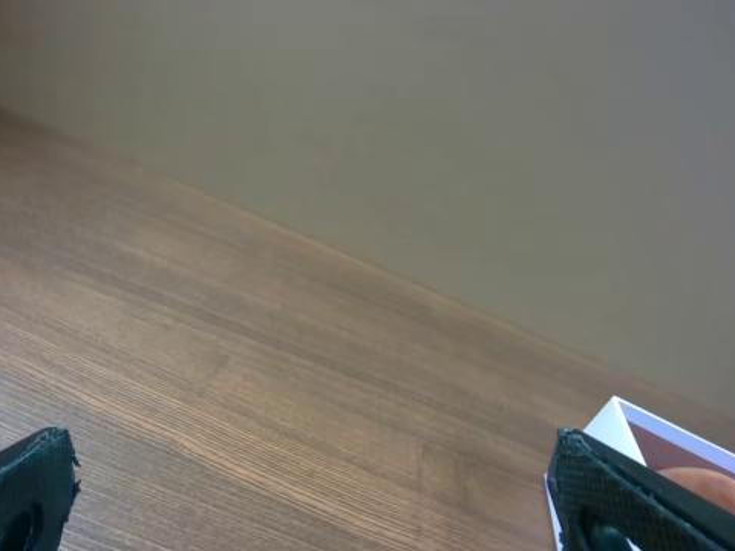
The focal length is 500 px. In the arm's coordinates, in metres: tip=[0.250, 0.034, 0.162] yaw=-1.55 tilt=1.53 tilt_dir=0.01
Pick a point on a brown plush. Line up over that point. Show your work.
Brown plush: at (706, 482)
Going straight down, the gripper lands: below the image
Gap right in the image ≈ 0.317 m
Gap up in the image ≈ 0.156 m
Image right, in the arm's axes = (cos(yaw), sin(yaw)) = (cos(-1.55), sin(-1.55)) = (0.021, -1.000)
Image up, in the arm's axes = (-sin(yaw), cos(yaw)) = (1.000, 0.021)
Move = gap right * image right + gap up * image up = 0.317 * (0.021, -1.000) + 0.156 * (1.000, 0.021) = (0.163, -0.314) m
Target = tip + move = (0.250, 0.034) + (0.163, -0.314) = (0.413, -0.280) m
Length of the move = sqrt(0.163^2 + (-0.314)^2) = 0.354 m
Already lined up (within 0.02 m)? 0.354 >= 0.02, so no
